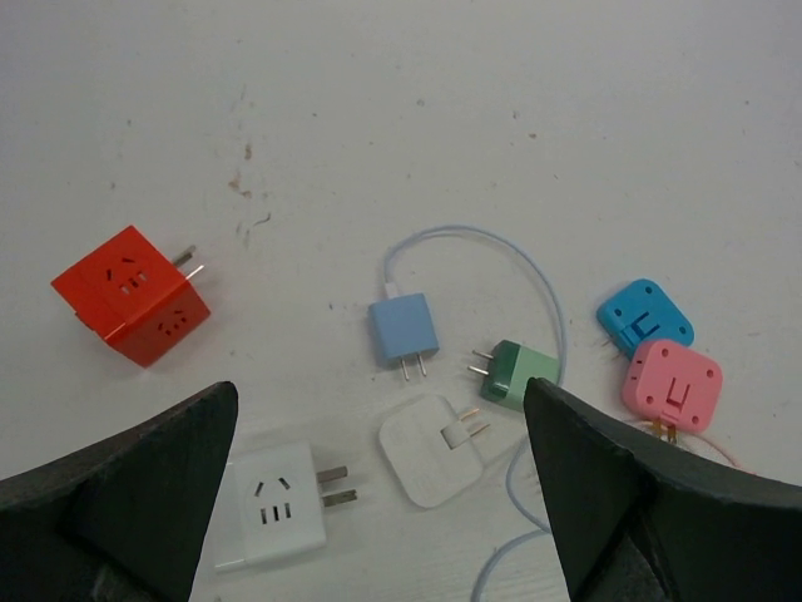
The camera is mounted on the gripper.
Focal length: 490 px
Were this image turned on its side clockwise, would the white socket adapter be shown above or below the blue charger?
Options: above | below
above

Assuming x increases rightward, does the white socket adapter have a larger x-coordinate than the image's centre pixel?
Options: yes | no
no

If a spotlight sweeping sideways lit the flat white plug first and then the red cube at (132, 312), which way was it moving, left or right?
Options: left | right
left

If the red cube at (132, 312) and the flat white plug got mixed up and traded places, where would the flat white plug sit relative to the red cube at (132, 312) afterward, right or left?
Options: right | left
left

